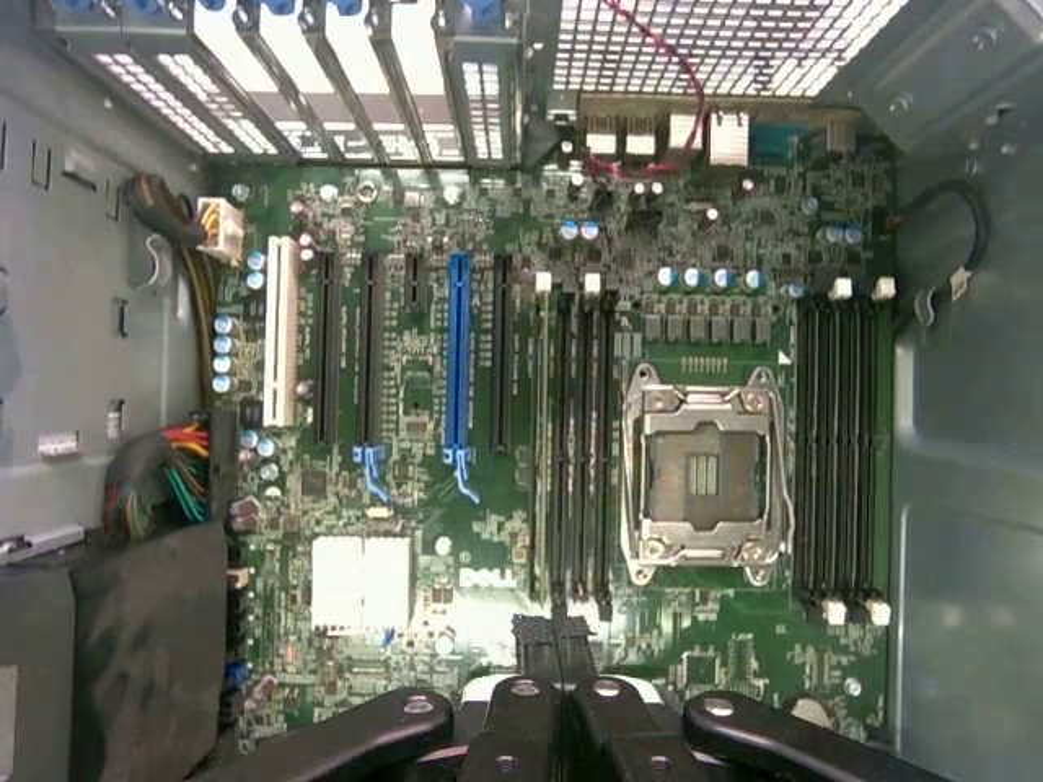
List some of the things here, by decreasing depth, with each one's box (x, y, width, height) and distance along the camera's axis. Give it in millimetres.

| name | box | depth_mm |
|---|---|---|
| black memory slot | [794, 303, 21, 295] | 304 |
| black memory slot | [836, 303, 24, 297] | 304 |
| black memory slot | [821, 306, 22, 289] | 304 |
| black memory slot | [857, 306, 23, 290] | 303 |
| black memory slot | [548, 293, 27, 313] | 303 |
| black memory slot | [592, 292, 24, 330] | 303 |
| black memory slot | [491, 256, 24, 195] | 303 |
| black memory slot | [355, 254, 30, 191] | 302 |
| silver cpu socket | [621, 363, 173, 222] | 302 |
| black memory slot | [315, 249, 27, 196] | 301 |
| black memory slot | [403, 253, 26, 61] | 299 |
| green computer motherboard | [222, 137, 671, 606] | 297 |
| blue expansion slot | [442, 253, 37, 252] | 293 |
| white expansion slot | [262, 236, 36, 191] | 291 |
| multicolored cable bundle | [103, 422, 107, 117] | 247 |

